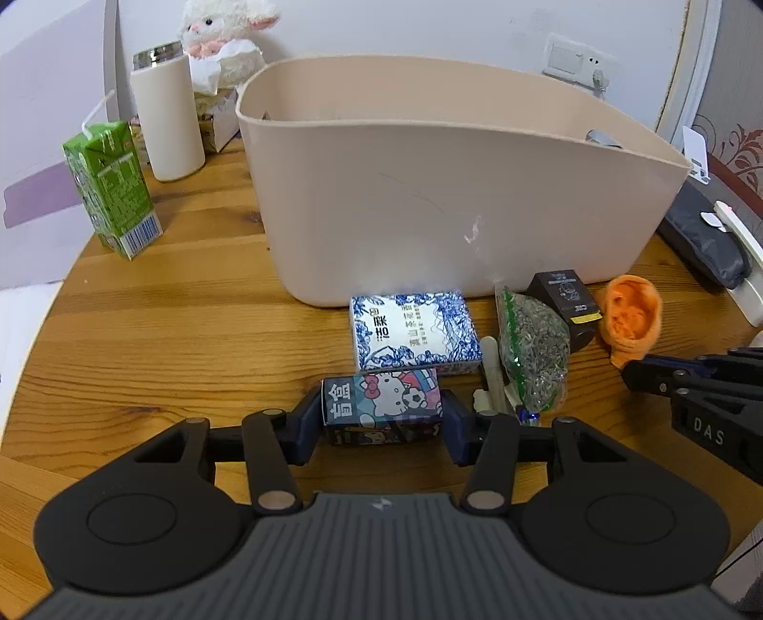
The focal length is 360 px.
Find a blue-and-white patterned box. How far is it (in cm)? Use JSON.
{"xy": [422, 330], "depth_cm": 17.9}
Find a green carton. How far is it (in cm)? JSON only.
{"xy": [101, 156], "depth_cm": 17.5}
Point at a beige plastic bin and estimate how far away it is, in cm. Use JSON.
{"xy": [398, 173], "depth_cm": 13.7}
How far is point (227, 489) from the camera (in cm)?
13.9
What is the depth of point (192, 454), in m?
0.073
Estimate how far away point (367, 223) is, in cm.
15.7
